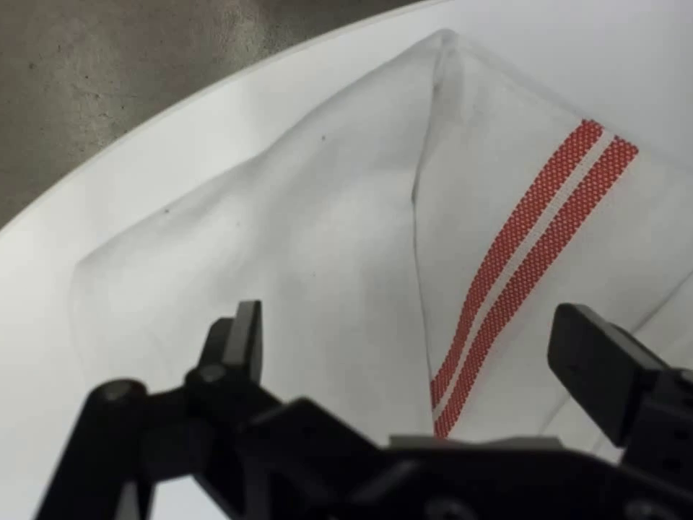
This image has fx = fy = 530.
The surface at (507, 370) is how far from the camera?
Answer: 0.23 meters
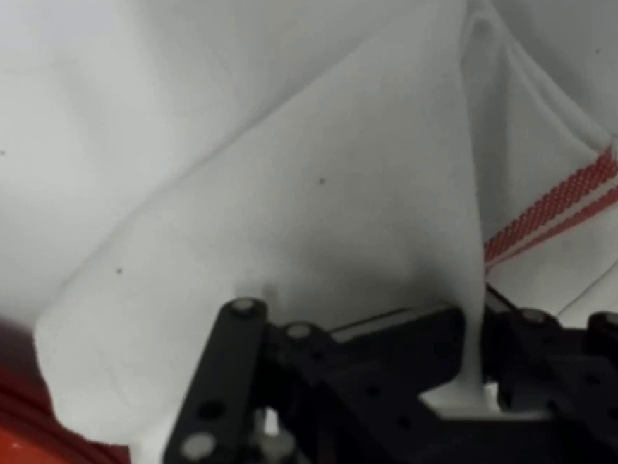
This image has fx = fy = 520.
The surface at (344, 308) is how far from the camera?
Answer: 0.16 meters
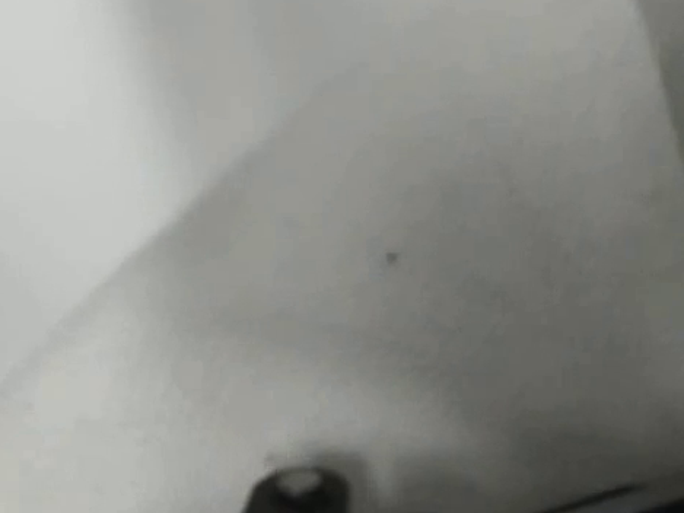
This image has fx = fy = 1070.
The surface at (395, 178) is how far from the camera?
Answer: 0.15 meters
